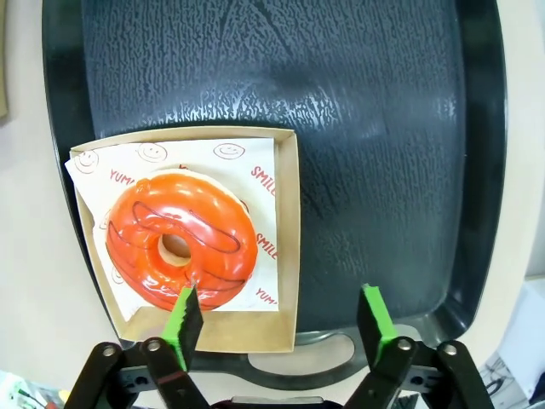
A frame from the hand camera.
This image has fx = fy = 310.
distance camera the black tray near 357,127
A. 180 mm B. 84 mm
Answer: A. 180 mm
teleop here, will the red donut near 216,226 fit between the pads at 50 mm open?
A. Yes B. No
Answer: B. No
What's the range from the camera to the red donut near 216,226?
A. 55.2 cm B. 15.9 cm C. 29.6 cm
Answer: B. 15.9 cm
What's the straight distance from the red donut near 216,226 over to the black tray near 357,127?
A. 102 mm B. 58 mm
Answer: A. 102 mm
